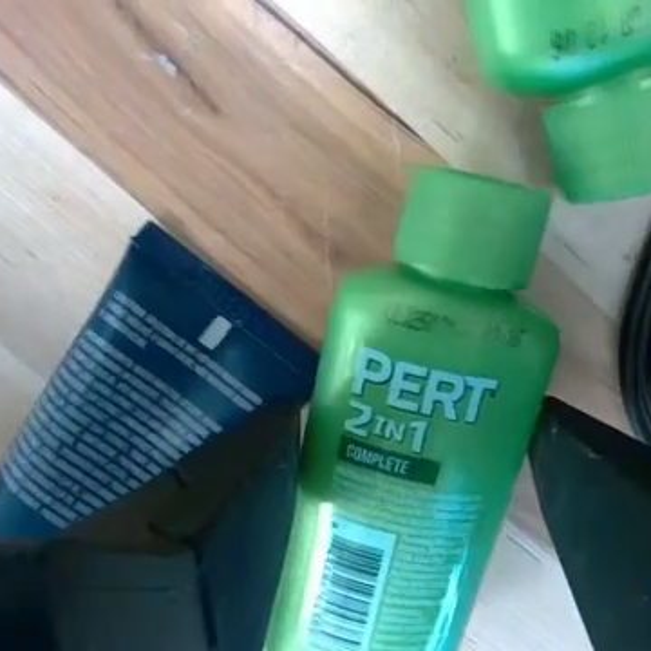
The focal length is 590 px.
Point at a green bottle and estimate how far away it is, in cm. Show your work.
Pixel: (440, 351)
Edges: (312, 398), (525, 449)
Apparent size = √((525 - 312)² + (449 - 398)²) = 219 px
True size ≈ 3.6 cm
Distance = focal length · true size / apparent size = 590 · 3.6 / 219 = 9.7 cm
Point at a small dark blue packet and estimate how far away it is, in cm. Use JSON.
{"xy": [183, 358], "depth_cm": 11.6}
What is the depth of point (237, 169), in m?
0.110
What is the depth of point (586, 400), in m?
0.115
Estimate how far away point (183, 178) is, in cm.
11.1
